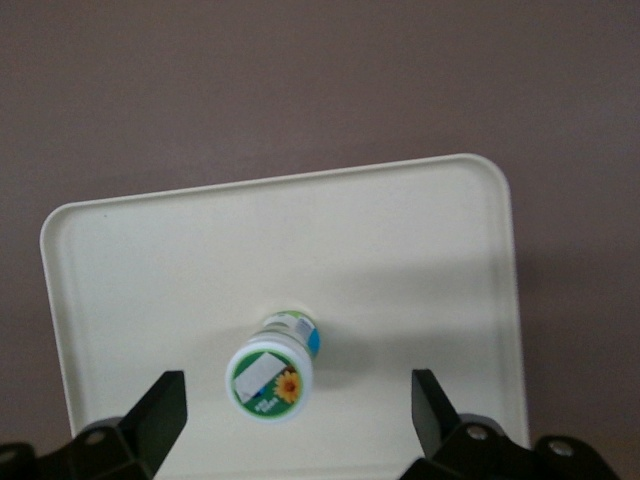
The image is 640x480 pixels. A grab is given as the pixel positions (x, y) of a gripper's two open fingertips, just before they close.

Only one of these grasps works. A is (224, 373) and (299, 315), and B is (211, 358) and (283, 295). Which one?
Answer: A

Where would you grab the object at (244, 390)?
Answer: [[229, 338], [326, 390]]

